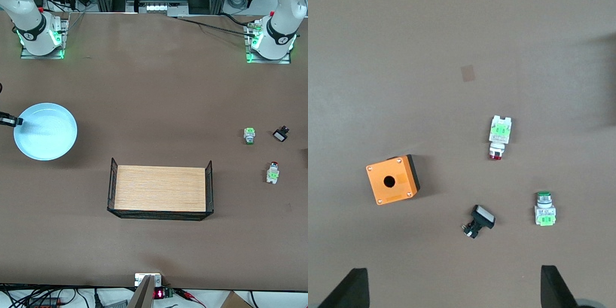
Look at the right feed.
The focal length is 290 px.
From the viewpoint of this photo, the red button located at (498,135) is 22 inches away.
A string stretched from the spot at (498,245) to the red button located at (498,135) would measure 9 inches.
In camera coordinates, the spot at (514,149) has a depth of 23 inches.
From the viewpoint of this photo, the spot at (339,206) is 25 inches away.
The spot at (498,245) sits 24 inches from the camera.
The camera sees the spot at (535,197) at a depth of 23 inches.
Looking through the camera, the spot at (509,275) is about 24 inches away.
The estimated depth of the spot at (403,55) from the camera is 23 inches.
